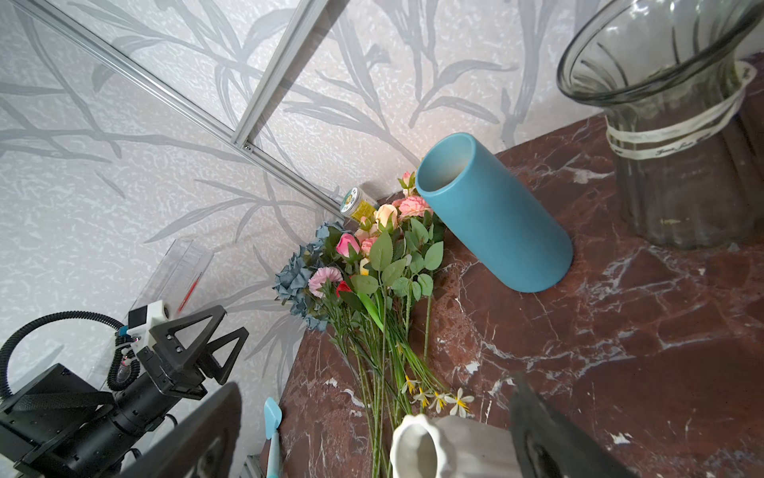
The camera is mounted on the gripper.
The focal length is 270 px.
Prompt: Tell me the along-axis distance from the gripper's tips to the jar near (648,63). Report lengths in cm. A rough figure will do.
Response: 18 centimetres

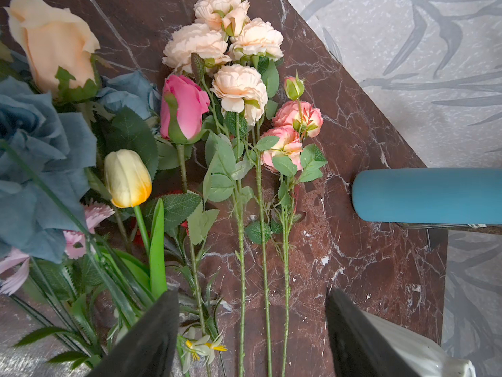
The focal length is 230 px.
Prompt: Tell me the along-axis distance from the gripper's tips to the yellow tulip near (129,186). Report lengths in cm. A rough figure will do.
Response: 9 centimetres

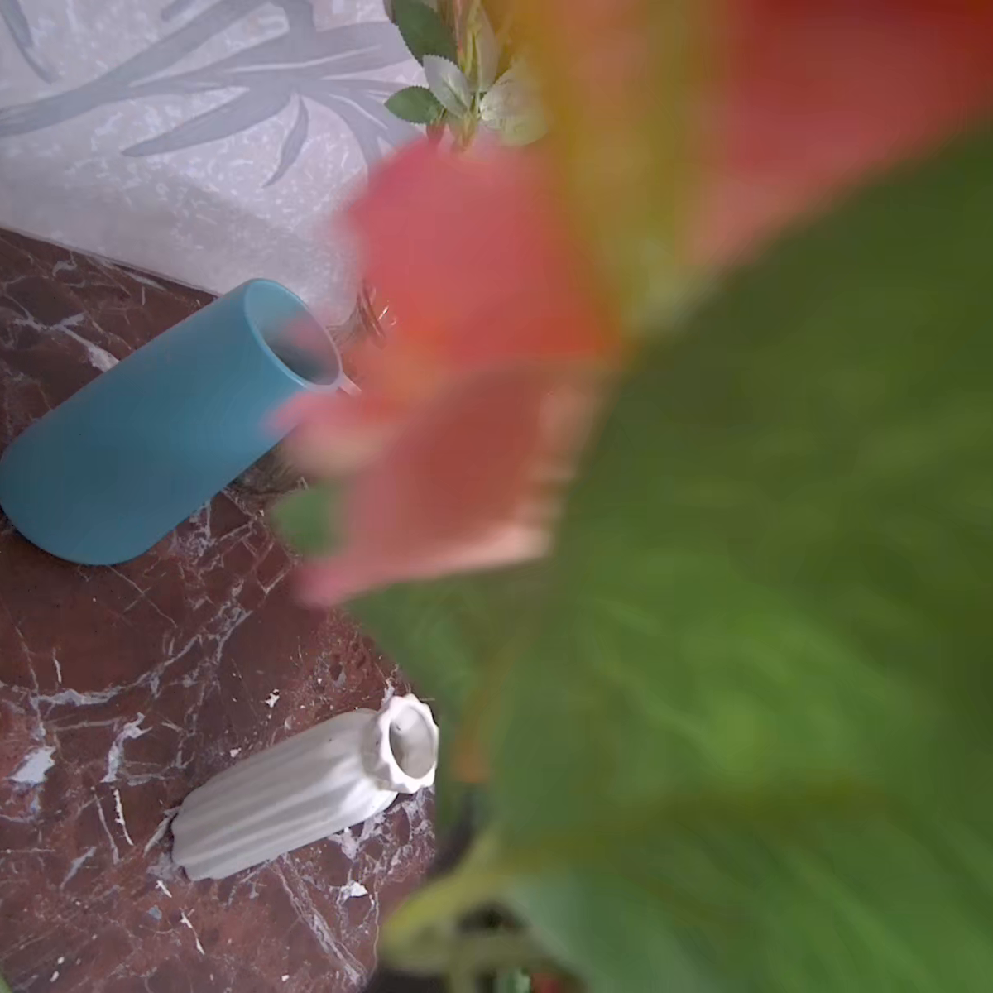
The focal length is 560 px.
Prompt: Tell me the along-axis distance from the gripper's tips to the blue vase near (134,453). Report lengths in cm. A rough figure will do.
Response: 24 centimetres

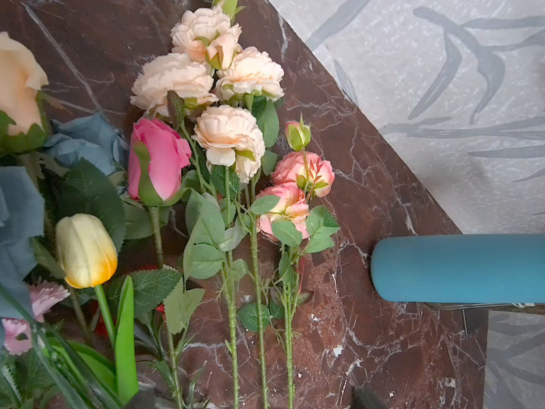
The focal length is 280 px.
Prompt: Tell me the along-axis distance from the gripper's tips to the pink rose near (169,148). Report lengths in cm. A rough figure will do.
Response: 15 centimetres

